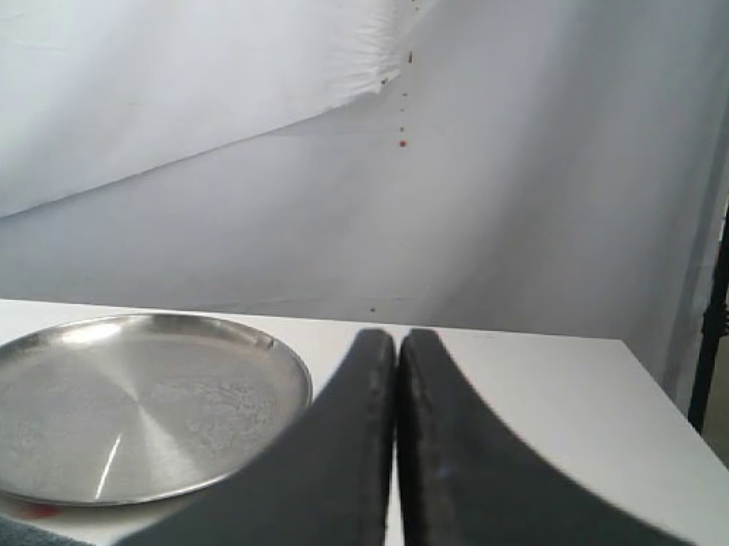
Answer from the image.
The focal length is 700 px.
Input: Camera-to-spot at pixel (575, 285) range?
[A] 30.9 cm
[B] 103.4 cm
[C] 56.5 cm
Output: [B]
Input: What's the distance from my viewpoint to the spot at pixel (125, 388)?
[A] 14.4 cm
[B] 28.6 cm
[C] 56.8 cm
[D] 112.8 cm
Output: [C]
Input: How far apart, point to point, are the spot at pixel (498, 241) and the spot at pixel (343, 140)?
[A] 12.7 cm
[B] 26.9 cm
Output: [B]
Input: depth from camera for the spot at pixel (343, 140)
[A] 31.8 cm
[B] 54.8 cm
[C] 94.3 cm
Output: [C]
